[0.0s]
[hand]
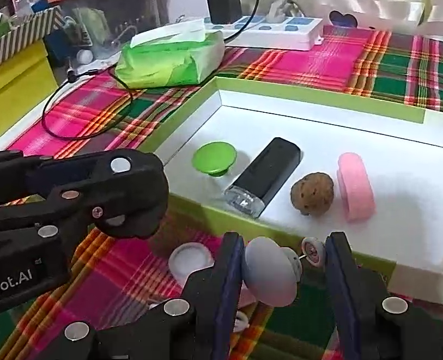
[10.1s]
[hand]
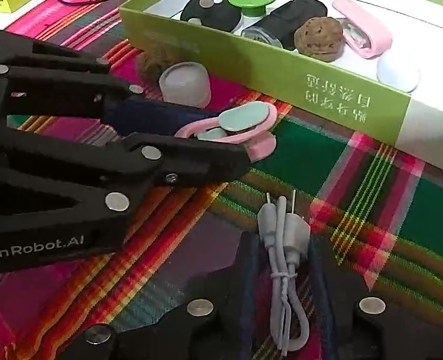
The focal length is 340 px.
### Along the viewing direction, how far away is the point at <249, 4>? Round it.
0.19 m

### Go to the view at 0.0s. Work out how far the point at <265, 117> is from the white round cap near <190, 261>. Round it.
0.17 m

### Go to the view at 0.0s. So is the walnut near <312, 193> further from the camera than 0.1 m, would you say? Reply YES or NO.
YES

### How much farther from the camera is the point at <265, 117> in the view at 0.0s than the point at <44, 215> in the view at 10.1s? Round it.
0.24 m

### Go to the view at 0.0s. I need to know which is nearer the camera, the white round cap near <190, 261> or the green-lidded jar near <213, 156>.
the white round cap

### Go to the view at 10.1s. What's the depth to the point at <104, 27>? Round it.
0.28 m

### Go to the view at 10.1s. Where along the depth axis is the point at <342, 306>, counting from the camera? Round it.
0.08 m

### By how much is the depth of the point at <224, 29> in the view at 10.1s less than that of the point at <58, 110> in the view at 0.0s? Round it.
0.23 m

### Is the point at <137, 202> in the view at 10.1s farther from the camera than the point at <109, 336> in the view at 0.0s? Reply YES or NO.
YES

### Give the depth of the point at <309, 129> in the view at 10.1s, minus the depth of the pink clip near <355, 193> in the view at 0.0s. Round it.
-0.04 m

